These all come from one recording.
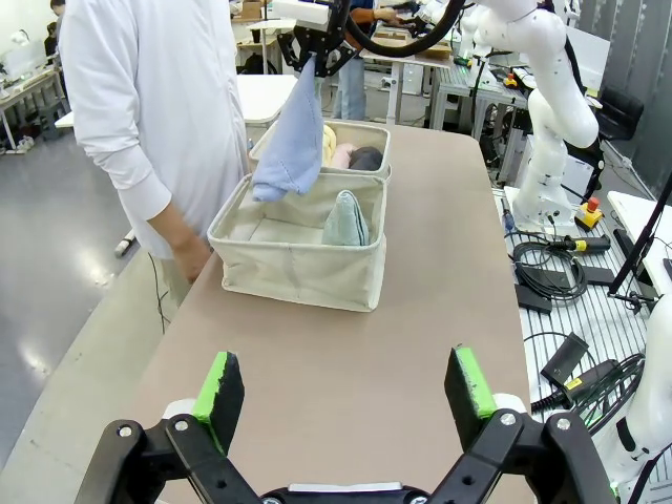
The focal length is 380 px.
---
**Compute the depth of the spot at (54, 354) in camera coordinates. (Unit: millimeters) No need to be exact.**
1483

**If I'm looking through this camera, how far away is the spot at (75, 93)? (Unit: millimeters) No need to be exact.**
498

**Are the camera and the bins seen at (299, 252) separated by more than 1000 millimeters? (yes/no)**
no

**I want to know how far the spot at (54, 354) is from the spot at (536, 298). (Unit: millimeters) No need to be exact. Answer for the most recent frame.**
2029

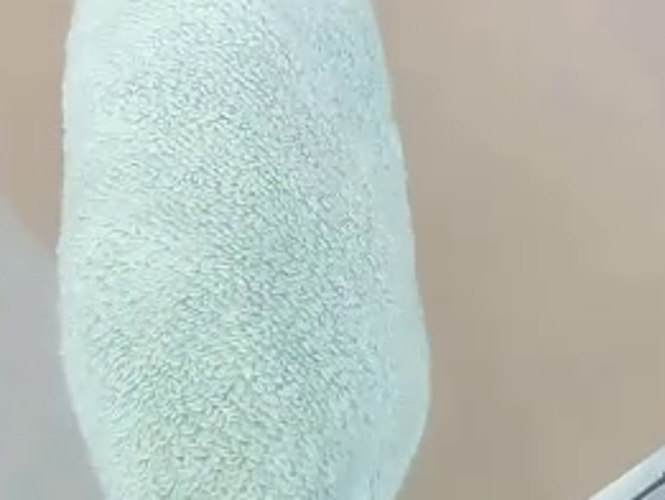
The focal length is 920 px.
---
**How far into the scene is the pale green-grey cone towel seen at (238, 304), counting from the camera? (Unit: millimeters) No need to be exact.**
130

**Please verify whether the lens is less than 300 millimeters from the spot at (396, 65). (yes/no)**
no

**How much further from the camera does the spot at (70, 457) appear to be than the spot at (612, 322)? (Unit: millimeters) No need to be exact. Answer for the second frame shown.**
1038

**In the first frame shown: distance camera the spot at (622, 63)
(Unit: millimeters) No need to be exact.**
2850

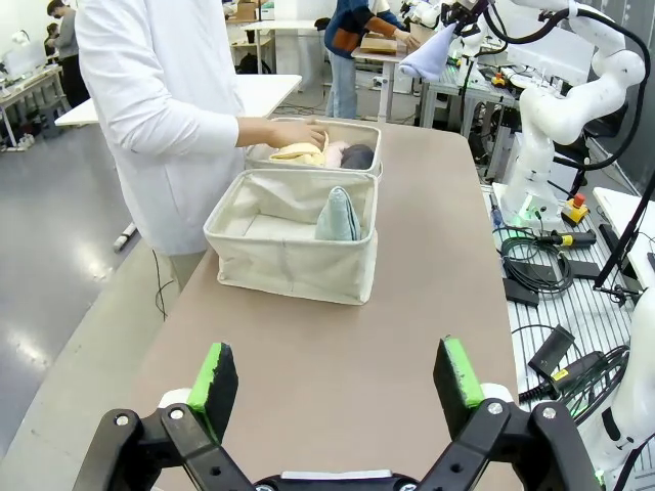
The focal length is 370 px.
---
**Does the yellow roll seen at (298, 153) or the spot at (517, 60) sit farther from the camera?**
spot at (517, 60)

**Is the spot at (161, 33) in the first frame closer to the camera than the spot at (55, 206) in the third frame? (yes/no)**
yes

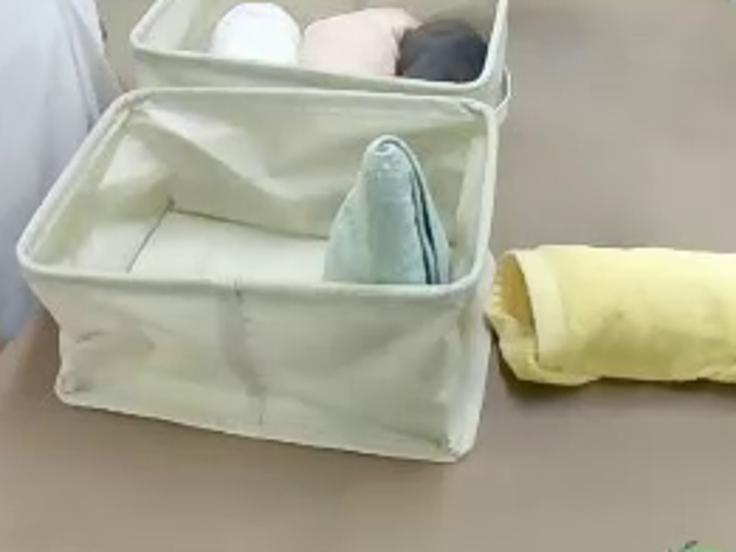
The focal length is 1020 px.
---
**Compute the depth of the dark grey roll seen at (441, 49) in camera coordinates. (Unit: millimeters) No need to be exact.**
869

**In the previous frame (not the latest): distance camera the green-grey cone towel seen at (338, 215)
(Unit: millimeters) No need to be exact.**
533

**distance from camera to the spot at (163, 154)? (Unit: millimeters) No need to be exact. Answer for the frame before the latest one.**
665

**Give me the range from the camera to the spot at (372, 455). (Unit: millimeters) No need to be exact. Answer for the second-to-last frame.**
440

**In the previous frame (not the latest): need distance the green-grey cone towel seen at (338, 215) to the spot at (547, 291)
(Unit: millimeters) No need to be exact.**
641

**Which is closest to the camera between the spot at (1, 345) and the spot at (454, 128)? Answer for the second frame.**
spot at (454, 128)

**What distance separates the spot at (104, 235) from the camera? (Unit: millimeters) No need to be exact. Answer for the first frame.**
2157

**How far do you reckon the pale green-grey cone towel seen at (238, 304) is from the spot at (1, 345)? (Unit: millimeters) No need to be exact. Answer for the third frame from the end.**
1487

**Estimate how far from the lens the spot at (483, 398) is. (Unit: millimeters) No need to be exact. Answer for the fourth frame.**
672

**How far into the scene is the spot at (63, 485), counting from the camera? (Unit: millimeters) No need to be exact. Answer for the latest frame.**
607

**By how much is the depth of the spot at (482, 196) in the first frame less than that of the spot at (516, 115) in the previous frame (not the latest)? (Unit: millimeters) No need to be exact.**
1331

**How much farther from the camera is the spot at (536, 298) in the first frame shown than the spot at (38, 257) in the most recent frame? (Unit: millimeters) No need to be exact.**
213

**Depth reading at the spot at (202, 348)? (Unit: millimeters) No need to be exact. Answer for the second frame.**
126

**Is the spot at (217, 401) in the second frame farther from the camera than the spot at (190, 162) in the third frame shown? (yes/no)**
no

